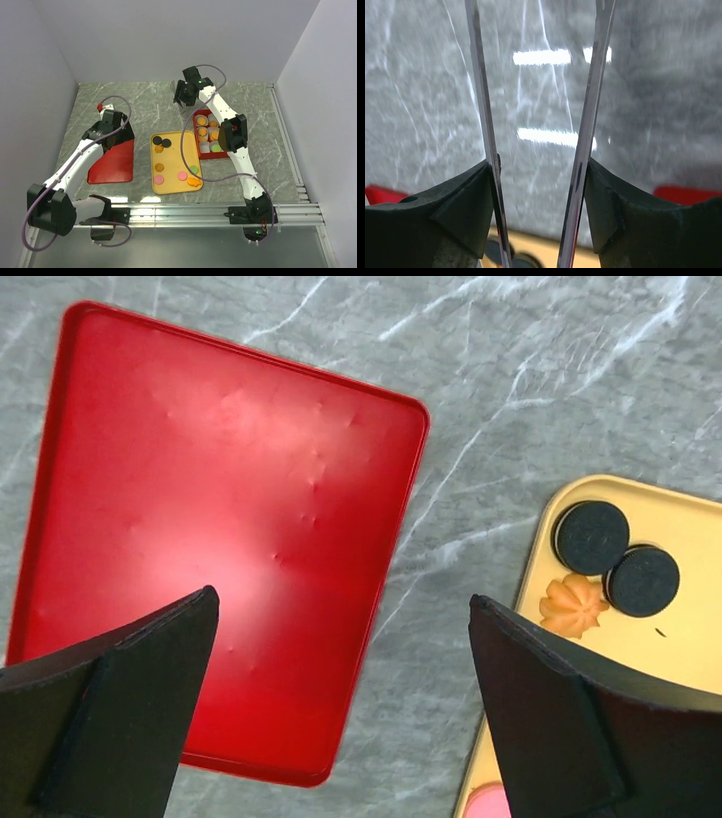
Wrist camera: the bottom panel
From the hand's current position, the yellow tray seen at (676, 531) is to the right.
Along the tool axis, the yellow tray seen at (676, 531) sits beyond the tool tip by 11.0 cm.
